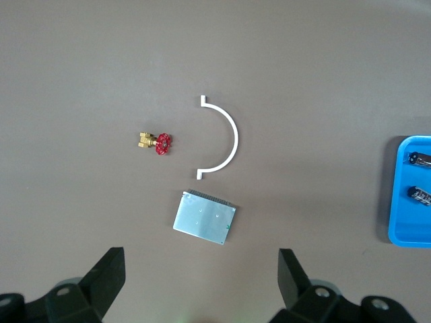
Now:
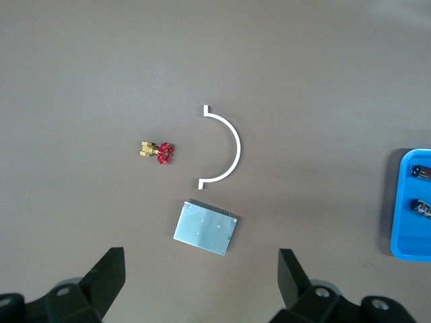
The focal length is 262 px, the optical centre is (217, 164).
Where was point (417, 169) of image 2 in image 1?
[414, 157]
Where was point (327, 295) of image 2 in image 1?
on the gripper
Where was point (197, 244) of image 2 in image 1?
[197, 234]
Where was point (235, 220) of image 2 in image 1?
[234, 209]
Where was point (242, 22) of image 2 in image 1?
[238, 11]
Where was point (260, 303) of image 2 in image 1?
[259, 292]
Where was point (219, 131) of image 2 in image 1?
[217, 121]
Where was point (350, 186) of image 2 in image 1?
[348, 174]
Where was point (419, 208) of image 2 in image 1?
[417, 195]
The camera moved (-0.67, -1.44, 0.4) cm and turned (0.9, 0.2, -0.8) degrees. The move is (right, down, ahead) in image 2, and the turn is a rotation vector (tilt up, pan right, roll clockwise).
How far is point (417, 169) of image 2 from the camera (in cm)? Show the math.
Match in image 1: (414, 157)
Lens distortion: small
Corrected for the turn = (414, 157) rotated by (-0.9, -0.2, 0.8) degrees = (413, 164)
Parallax in y = 164 - 169 = -5 px, too small to triangulate
Depth by eye ≈ 59.2 cm
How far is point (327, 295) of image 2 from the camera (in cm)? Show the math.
Match in image 1: it moves with the camera, so can't triangulate
Depth by eye ≈ 10.2 cm
